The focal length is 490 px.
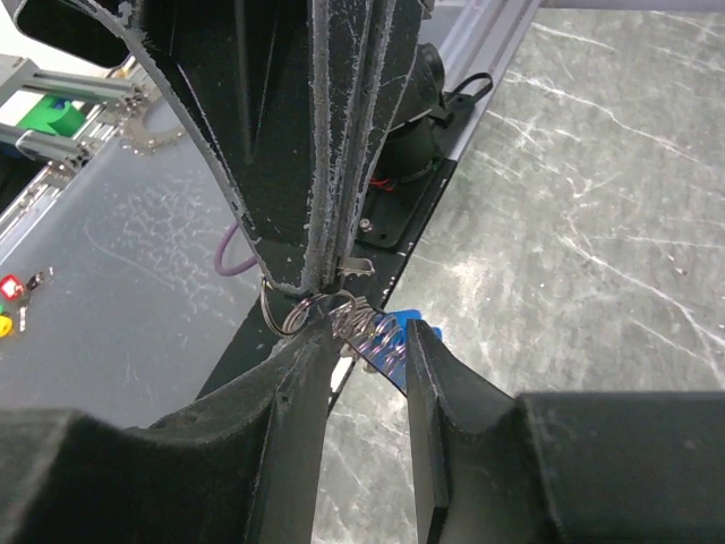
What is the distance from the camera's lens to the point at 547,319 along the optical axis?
1.233ft

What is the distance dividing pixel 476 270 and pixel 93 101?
664mm

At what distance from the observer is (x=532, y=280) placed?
1.297ft

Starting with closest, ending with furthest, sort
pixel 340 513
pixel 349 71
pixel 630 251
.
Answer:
pixel 349 71
pixel 340 513
pixel 630 251

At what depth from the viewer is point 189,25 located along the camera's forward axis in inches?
5.04

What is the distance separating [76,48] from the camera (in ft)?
0.623

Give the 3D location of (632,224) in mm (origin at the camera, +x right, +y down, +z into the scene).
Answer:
(223, -39, 391)

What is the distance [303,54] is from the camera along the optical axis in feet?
0.370

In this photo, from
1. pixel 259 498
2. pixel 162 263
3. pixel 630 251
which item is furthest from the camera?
pixel 162 263

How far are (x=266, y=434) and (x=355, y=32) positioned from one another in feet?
0.277

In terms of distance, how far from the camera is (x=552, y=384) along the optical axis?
350 millimetres

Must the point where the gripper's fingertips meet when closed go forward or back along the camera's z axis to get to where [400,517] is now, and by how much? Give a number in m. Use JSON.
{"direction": "forward", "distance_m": 0.190}

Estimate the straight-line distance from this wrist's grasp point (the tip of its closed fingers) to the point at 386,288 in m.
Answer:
0.287

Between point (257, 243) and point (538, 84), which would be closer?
point (257, 243)

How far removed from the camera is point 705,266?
0.355m

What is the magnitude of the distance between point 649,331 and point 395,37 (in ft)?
1.037

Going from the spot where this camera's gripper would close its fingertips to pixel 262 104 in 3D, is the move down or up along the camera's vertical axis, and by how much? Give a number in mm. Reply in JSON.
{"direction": "up", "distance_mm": 58}

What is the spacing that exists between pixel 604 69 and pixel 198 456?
55.9 cm

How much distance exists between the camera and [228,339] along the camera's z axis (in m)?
0.459

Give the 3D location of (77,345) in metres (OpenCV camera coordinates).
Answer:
(-0.293, 0.075, 0.520)

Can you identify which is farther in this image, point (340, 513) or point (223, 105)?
point (340, 513)

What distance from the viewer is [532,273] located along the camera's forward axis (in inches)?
15.69

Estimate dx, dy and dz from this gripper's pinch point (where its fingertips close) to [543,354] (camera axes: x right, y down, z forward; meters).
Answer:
(0.134, 0.044, 0.214)

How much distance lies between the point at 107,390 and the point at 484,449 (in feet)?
1.677

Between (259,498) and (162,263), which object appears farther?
(162,263)

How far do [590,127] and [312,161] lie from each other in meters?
0.429

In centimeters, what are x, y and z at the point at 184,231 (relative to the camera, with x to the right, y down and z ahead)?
(-19.8, -4.5, 55.7)
